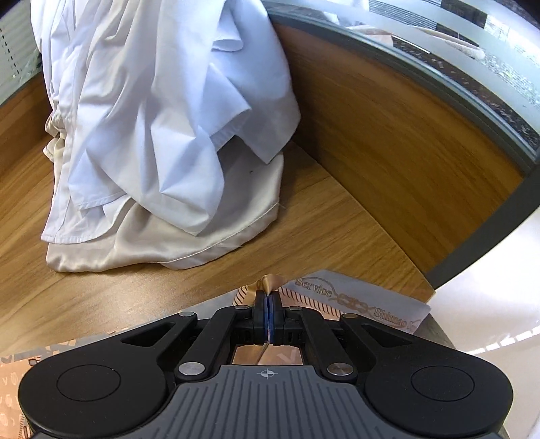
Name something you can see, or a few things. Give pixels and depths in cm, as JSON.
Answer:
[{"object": "table", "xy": [320, 222], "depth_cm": 21.3}]

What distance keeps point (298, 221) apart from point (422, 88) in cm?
14.3

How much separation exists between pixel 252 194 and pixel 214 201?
0.042 metres

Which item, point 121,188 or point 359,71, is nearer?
point 359,71

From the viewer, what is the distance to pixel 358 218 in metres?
0.214

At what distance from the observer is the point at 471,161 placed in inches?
4.08

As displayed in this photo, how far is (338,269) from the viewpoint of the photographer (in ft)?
0.628

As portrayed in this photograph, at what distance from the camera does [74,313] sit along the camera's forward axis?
0.173 meters

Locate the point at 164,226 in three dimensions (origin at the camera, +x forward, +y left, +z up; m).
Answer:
(0.210, 0.094, 0.008)

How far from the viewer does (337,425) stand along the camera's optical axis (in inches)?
1.47

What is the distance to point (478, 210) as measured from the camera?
11.4cm

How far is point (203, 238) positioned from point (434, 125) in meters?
0.185

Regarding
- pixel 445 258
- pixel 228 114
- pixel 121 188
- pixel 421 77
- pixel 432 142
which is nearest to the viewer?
pixel 421 77

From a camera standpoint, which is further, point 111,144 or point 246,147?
point 246,147

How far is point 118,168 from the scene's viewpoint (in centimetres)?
20.1

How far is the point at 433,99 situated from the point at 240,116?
142 mm

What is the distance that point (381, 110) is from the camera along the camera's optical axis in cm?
14.5

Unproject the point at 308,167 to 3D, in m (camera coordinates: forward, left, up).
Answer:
(0.245, -0.037, 0.067)
